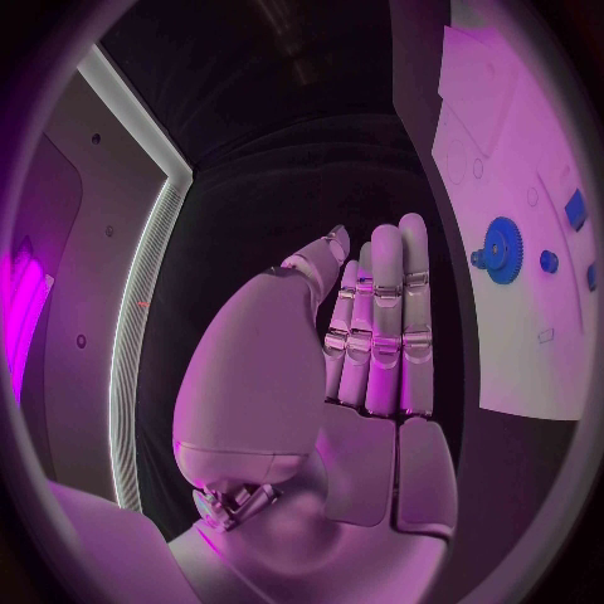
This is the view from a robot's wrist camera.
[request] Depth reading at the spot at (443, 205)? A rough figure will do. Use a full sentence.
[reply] From the lens, the spot at (443, 205) is about 254 millimetres away.
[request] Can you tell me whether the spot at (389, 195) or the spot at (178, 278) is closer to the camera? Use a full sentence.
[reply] Between the spot at (389, 195) and the spot at (178, 278), the one more in the foreground is the spot at (389, 195).
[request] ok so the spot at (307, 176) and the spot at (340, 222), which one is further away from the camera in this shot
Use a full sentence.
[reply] Of the two, the spot at (307, 176) and the spot at (340, 222), the farther is the spot at (307, 176).
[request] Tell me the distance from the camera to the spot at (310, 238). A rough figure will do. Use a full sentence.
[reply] In camera coordinates, the spot at (310, 238) has a depth of 649 millimetres.
